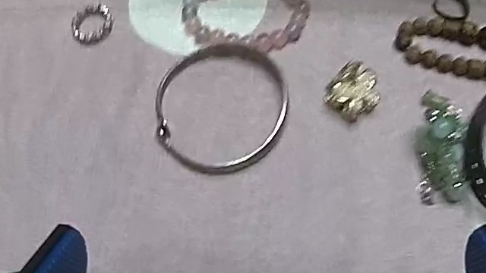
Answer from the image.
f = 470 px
Would a robot be mistaken if it reported that the green charm appears left of the gold flower brooch in the camera image?
Yes.
If the green charm is nudged a bit to the right in the camera view, does the horizontal gap between it and the gold flower brooch shrink?
No.
